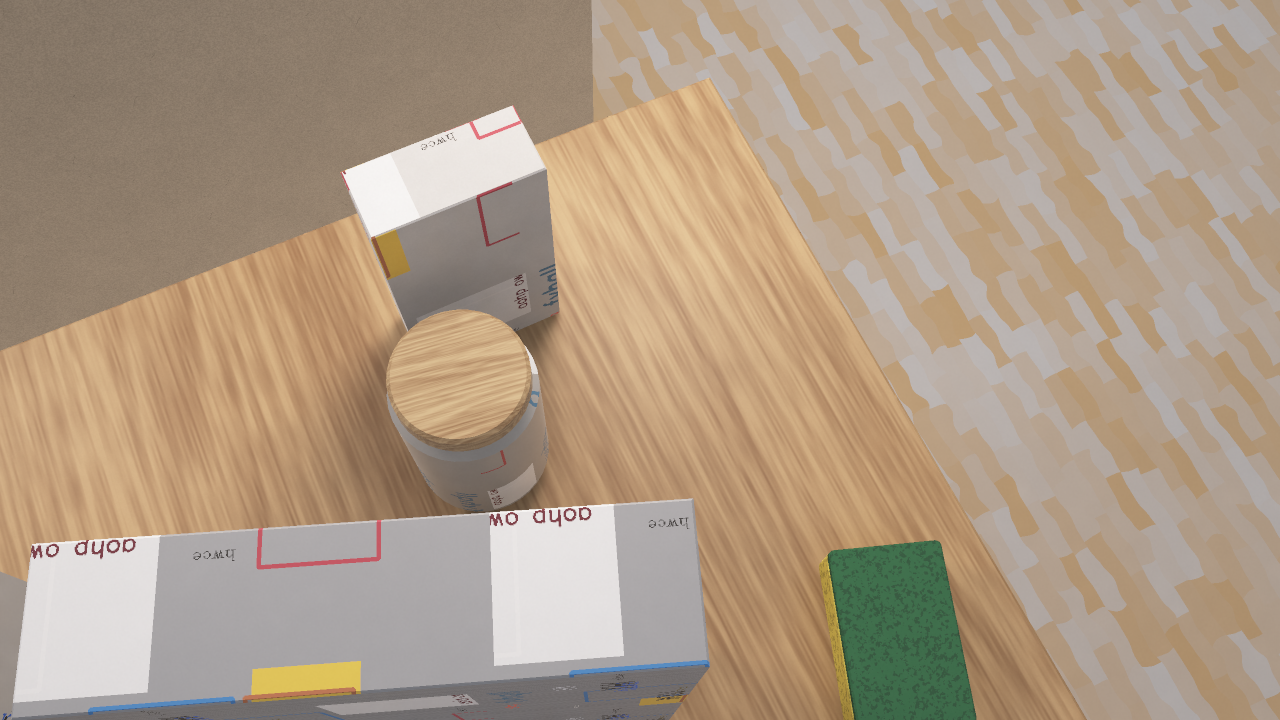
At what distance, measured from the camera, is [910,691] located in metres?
0.566

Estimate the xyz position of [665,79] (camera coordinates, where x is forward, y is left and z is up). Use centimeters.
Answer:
(146.8, -3.3, 36.6)

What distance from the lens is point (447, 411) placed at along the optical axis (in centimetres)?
51.8

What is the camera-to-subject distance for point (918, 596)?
58.4 centimetres

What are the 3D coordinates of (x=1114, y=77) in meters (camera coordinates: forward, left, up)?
(1.490, -0.629, 0.374)

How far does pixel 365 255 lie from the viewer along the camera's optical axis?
26.87 inches

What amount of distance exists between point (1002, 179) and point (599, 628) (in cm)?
122.5

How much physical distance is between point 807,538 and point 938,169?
91.9cm

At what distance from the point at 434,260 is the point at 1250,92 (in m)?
1.343

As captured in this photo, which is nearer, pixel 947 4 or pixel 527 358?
pixel 527 358

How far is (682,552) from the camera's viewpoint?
1.149ft

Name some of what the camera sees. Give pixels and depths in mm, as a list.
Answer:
- box (462, 223): 528 mm

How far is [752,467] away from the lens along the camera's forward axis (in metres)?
0.641

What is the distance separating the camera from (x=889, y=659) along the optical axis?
571mm

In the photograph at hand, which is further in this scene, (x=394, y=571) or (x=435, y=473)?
(x=435, y=473)

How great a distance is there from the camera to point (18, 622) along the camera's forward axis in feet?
1.531

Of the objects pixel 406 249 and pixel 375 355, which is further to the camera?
pixel 375 355

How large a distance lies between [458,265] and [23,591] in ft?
0.783
